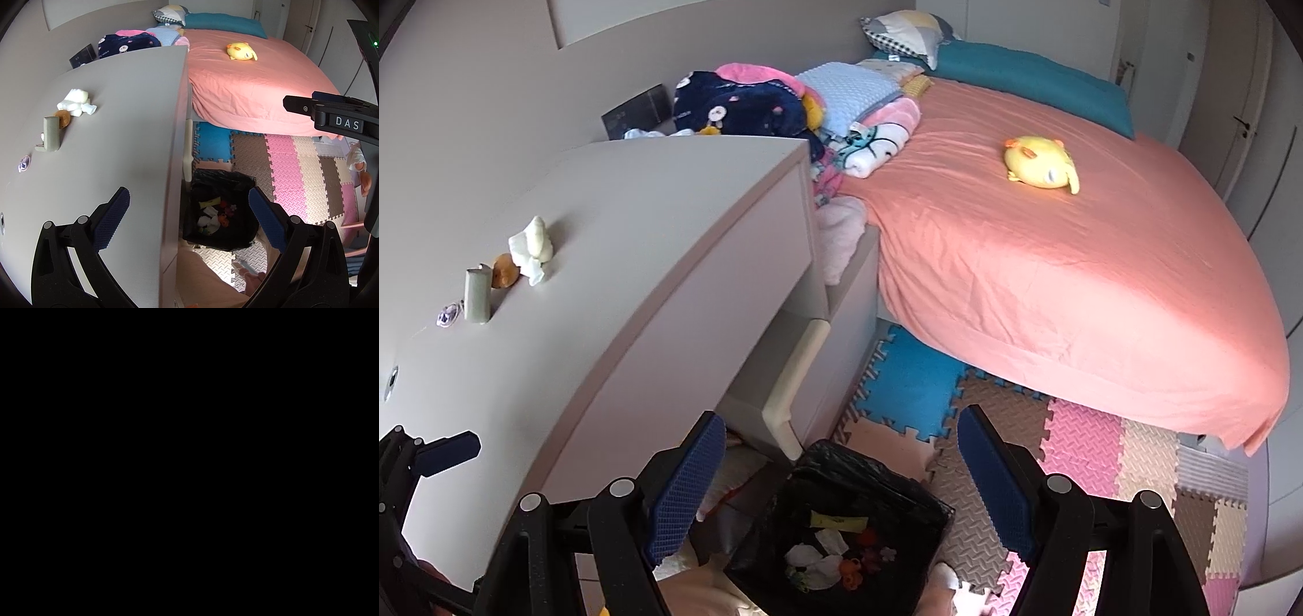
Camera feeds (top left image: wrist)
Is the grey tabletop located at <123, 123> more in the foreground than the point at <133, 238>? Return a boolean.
False
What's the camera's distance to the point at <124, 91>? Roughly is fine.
Somewhere near 23cm.
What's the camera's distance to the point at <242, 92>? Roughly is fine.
I'd say 77cm.
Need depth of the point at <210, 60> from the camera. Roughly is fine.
82cm from the camera.
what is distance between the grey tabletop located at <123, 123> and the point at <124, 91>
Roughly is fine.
Around 8cm.
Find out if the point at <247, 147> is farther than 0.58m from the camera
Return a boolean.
True
